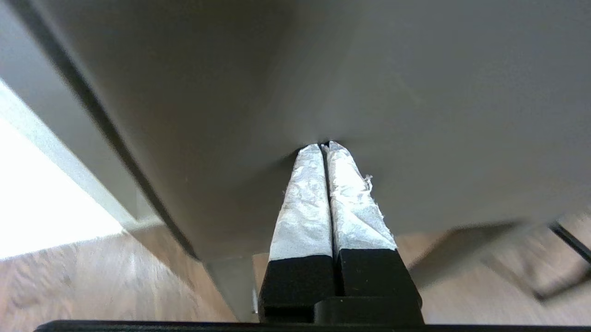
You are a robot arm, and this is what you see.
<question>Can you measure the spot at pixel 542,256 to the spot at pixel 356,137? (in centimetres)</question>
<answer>103.3</answer>
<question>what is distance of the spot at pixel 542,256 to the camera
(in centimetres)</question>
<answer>86.8</answer>
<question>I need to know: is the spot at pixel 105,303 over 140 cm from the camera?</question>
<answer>nope</answer>
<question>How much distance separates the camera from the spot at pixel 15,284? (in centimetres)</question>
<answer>68.9</answer>
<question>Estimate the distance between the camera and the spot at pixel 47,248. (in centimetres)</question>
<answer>73.6</answer>
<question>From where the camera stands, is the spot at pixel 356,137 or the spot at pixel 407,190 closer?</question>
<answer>spot at pixel 356,137</answer>
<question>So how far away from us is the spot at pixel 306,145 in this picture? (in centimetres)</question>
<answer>14.4</answer>
